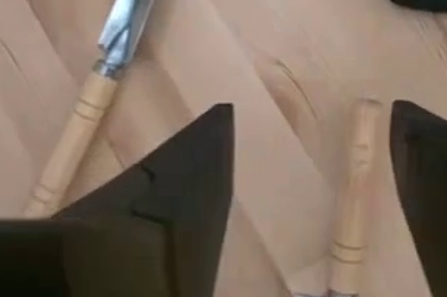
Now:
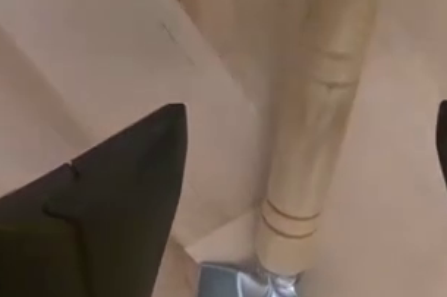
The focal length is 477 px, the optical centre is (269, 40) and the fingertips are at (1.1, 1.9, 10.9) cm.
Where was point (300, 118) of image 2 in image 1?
[347, 183]
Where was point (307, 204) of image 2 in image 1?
[354, 238]
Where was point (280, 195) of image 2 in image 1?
[339, 233]
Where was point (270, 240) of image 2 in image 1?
[335, 267]
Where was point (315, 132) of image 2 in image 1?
[354, 190]
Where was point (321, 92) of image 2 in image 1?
[355, 167]
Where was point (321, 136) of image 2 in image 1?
[357, 193]
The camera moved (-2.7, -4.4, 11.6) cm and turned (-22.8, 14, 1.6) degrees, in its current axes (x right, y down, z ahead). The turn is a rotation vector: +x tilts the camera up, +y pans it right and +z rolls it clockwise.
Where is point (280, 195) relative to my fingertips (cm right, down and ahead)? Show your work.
Match in image 1: (339, 233)
Lens distortion: small
With the camera's turn undone = (339, 233) rotated by (22.8, -14, -1.6) degrees = (222, 32)
Parallax in y = 32 - 195 = -163 px
Pixels from centre = 32 - 40 = -8 px
Depth = (focal length * move down - pixels from centre * move ahead) / parallax = (477 * (-4.4) - (-8) * 11.6) / (-163) = (-2098.8 - (-92.8)) / (-163) = -2006 / (-163) = 12.3 cm
Right of the camera = (x - centre x) * depth / focal length = (280 - 269) * 12.3 / 477 = 0.3 cm
Down from the camera = (y - centre y) * depth / focal length = (195 - 40) * 12.3 / 477 = 4.0 cm
Offset = (right, down, depth) - fingertips = (0.3, 4.0, 12.3) - (1.1, 1.9, 10.9) = (-0.8, 2.1, 1.4) cm
Between the fingers? no
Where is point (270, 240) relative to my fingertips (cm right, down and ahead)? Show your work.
Match in image 1: (335, 267)
Lens distortion: small
With the camera's turn undone = (335, 267) rotated by (22.8, -14, -1.6) degrees = (219, 61)
Parallax in y = 61 - 240 = -179 px
Pixels from centre = 61 - 40 = 21 px
Depth = (focal length * move down - pixels from centre * move ahead) / parallax = (477 * (-4.4) - 21 * 11.6) / (-179) = (-2098.8 - 243.6) / (-179) = -2342.4 / (-179) = 13.1 cm
Right of the camera = (x - centre x) * depth / focal length = (270 - 269) * 13.1 / 477 = 0.0 cm
Down from the camera = (y - centre y) * depth / focal length = (240 - 40) * 13.1 / 477 = 5.5 cm
Offset = (right, down, depth) - fingertips = (0.0, 5.5, 13.1) - (1.1, 1.9, 10.9) = (-1.1, 3.6, 2.2) cm
Between the fingers? no
